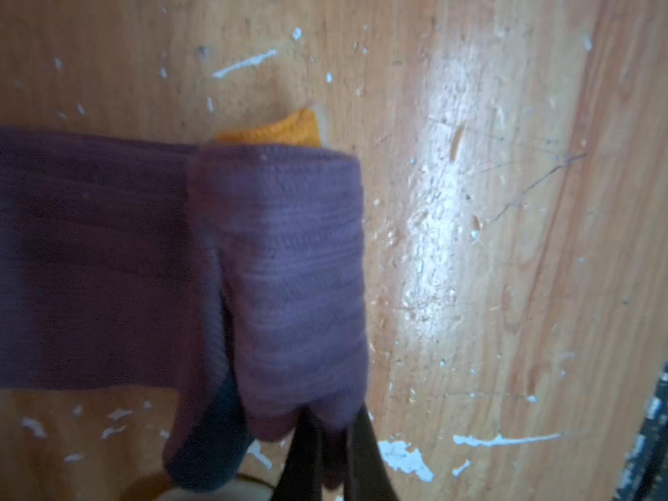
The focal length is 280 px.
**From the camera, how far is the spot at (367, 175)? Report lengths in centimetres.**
9.6cm

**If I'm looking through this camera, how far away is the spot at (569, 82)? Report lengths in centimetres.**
9.2cm

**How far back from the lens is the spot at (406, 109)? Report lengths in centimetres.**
9.1cm

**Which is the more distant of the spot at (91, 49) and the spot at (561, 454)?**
the spot at (561, 454)

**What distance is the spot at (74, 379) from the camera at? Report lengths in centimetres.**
10.8cm

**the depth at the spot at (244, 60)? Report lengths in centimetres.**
8.4cm

